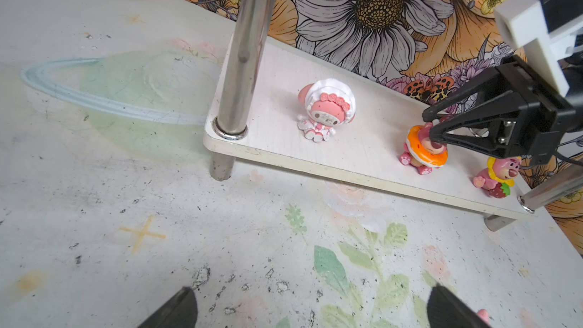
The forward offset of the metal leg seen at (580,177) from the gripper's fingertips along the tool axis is 21.9 centimeters.
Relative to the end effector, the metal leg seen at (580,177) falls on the right.
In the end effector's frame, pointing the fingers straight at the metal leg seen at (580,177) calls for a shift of 36.6 centimeters right and 7.2 centimeters down.
